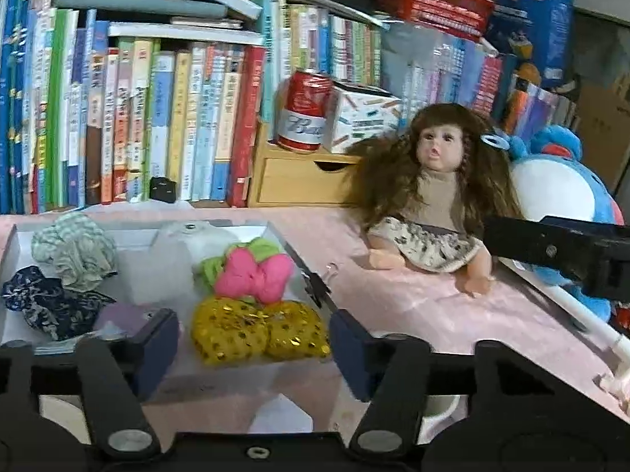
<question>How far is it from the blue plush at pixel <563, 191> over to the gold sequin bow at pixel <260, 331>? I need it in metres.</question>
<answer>0.450</answer>
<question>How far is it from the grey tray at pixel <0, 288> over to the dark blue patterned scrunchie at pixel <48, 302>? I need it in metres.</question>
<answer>0.060</answer>
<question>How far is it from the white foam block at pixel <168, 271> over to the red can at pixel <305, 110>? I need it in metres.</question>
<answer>0.329</answer>
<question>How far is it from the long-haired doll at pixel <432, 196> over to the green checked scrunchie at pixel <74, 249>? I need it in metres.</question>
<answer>0.442</answer>
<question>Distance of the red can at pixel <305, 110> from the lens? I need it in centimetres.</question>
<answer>57.6</answer>
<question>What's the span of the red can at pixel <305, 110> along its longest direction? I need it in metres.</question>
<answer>0.116</answer>
